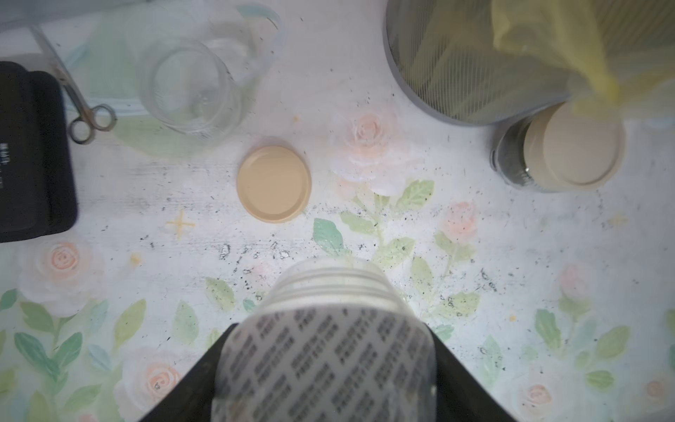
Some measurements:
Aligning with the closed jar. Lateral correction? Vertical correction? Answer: Right by 220 mm / up by 32 mm.
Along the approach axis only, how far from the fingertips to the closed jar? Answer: 152 mm.
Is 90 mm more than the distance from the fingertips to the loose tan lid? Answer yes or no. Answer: No.
